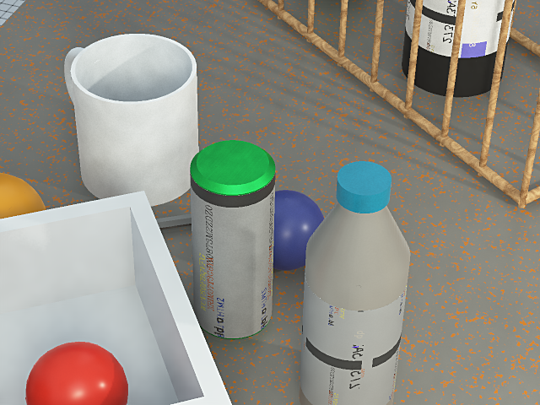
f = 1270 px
whether the bottle at pixel (354, 294) is farther from the viewer than the spot at (83, 185)
(yes/no) Answer: No
Which sits closer to the camera, the mug at pixel (137, 129) or the can at pixel (233, 238), in this frame? Tell me briefly. Answer: It's the can.
Determine whether the spot at (91, 380) is located at a distance greater than 2000 millimeters from the camera. (yes/no) Answer: No
what depth is the spot at (99, 153) at
Tell me briefly. Answer: Roughly 931 millimeters from the viewpoint.
Depth reading at the spot at (3, 35)? Tell me briefly. Answer: 1134 millimeters, roughly.
Which one is more in the foreground, the spot at (42, 137) or the spot at (330, 298)? Tell me briefly. Answer: The closer one is the spot at (330, 298).
how far is the can at pixel (233, 238) from the spot at (3, 35) in real life
Tell me briefly. Answer: They're about 442 millimeters apart.
For this image, determine the depth of the spot at (235, 241). Tell me briefly. Answer: It's about 791 millimeters away.
